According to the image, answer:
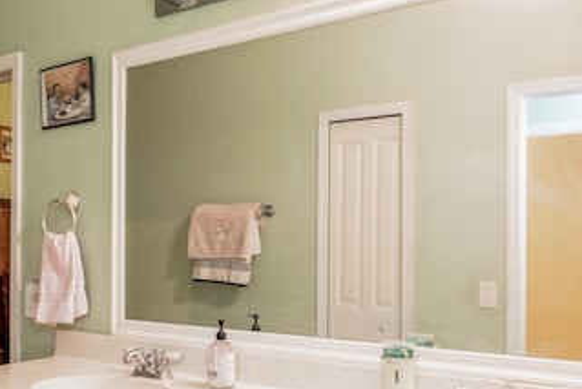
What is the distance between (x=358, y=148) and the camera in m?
1.62

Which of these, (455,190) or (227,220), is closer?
(455,190)

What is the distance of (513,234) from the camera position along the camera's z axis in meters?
1.43

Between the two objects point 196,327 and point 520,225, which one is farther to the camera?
point 196,327

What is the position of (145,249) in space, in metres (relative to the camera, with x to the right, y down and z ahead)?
(-0.47, 0.18, 1.95)

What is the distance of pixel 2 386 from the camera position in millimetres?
1576

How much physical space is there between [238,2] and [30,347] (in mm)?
1406

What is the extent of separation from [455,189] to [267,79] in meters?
0.62

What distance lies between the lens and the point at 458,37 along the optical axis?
1.53 m

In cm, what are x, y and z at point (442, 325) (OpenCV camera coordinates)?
(35, 31, 147)

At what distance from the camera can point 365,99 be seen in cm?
163

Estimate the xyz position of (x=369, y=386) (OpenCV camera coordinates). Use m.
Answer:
(0.19, 0.47, 1.49)

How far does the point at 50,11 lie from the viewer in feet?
7.27

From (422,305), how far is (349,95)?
57 cm

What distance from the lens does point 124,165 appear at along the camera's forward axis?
201cm

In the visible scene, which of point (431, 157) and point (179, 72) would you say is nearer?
point (431, 157)

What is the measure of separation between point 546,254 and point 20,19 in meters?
1.97

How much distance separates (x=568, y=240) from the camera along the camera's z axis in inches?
54.2

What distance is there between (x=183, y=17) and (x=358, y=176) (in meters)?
0.77

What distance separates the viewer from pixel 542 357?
1.36 metres

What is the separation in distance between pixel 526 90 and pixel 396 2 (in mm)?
383
